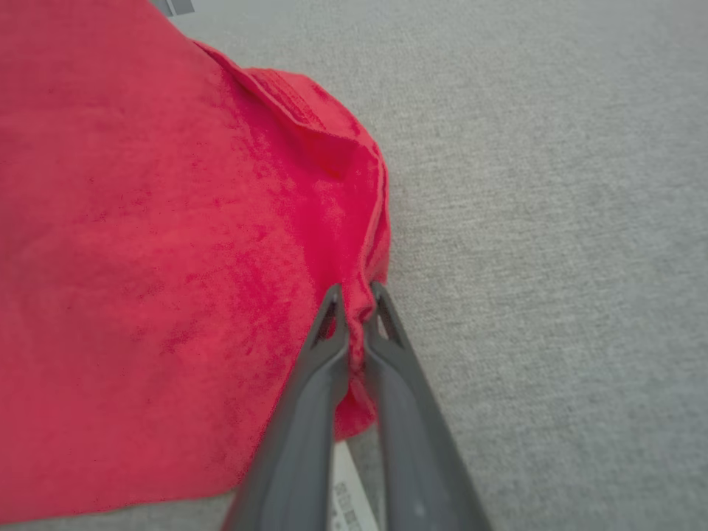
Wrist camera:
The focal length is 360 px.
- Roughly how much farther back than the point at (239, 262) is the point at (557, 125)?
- 4.3 cm
